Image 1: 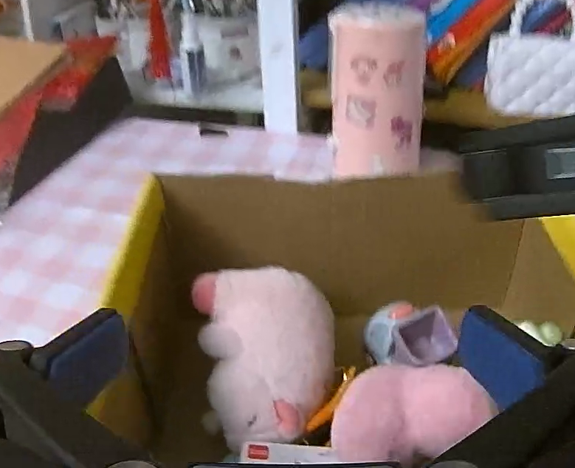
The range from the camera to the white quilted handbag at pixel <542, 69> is 529 mm.
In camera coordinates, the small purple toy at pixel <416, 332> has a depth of 314 mm.
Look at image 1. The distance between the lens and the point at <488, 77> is 564 mm.
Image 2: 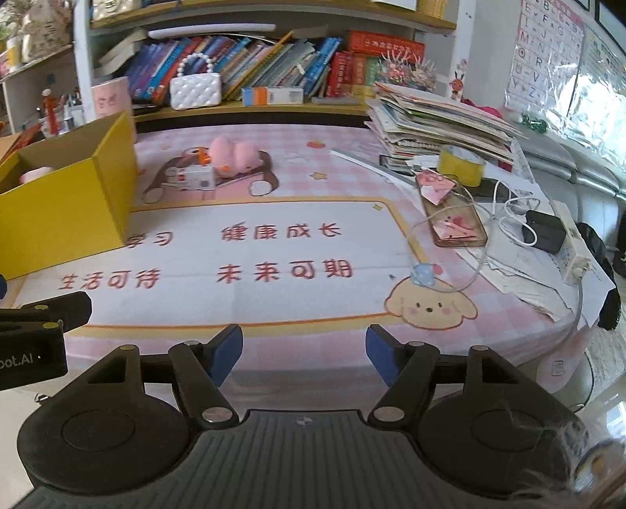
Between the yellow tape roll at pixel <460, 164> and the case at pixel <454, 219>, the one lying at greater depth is the yellow tape roll.
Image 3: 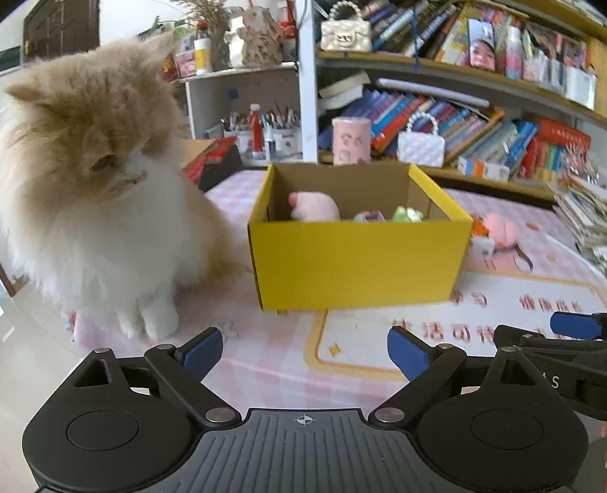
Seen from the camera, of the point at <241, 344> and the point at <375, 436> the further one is the point at <241, 344>.
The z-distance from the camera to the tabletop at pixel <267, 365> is 275 mm.
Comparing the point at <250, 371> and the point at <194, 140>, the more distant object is the point at <194, 140>.
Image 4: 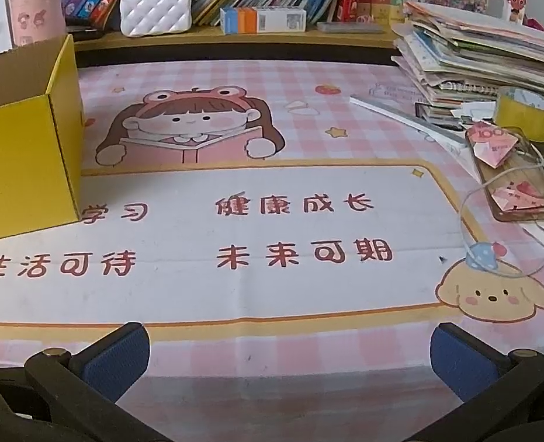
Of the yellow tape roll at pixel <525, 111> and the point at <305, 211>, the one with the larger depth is the yellow tape roll at pixel <525, 111>.
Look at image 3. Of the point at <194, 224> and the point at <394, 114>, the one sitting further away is the point at <394, 114>.
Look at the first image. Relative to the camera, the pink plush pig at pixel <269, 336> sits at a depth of 283 mm.
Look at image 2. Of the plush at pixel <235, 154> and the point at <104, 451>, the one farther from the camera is the plush at pixel <235, 154>.
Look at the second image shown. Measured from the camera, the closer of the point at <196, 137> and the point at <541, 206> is the point at <541, 206>.
